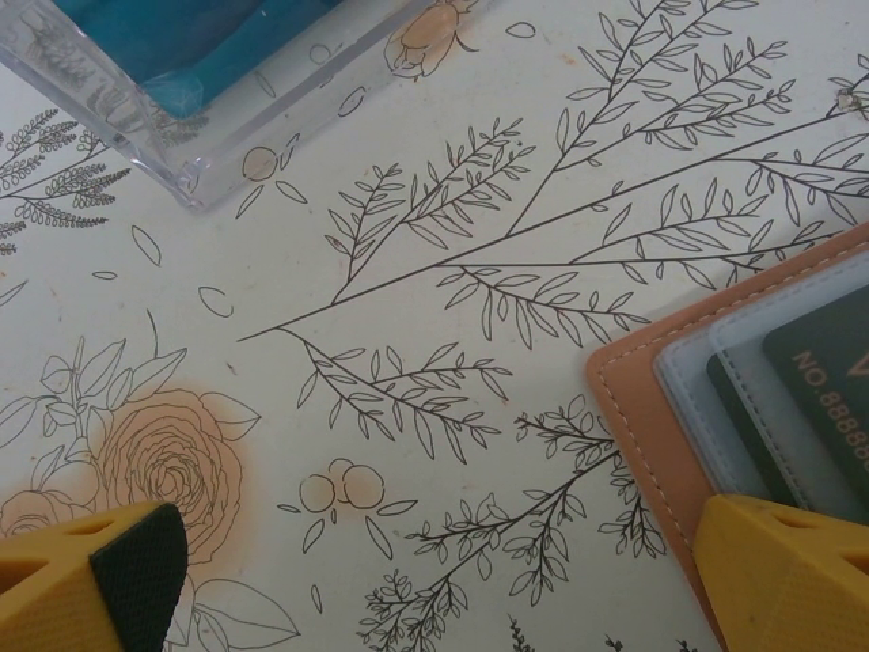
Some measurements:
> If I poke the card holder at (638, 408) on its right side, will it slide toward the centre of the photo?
Yes
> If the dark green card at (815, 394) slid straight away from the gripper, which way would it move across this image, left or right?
Right
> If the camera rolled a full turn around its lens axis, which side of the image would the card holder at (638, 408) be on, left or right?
Right
